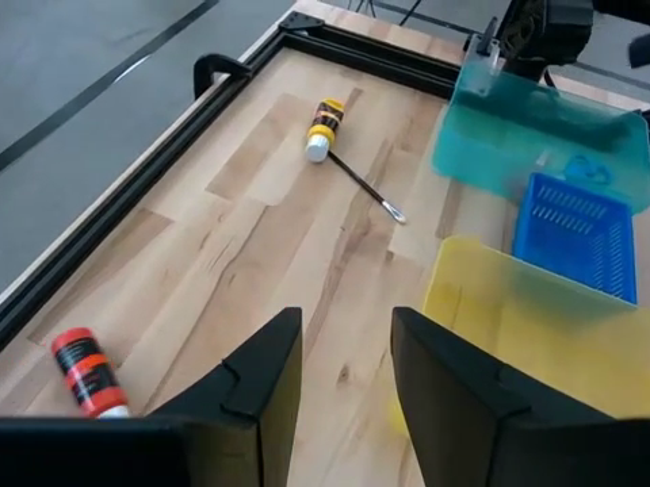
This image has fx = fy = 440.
the camera and the spot at (591, 394) more than 200 mm apart? (Y/N) Y
What's farther from the viewpoint: the spot at (239, 33) or the spot at (337, 409)? the spot at (239, 33)
Determine whether the spot at (172, 71) or the spot at (174, 225) is closer to the camera. the spot at (174, 225)
In this image, is the spot at (33, 66) over 1000 mm away from the camera? (Y/N) Y
Looking at this photo, what's the depth of the spot at (393, 391)? Report lengths in mm. 391 mm
Distance between the spot at (337, 409) and the spot at (33, 66) please
Report lengths in mm. 2351 mm
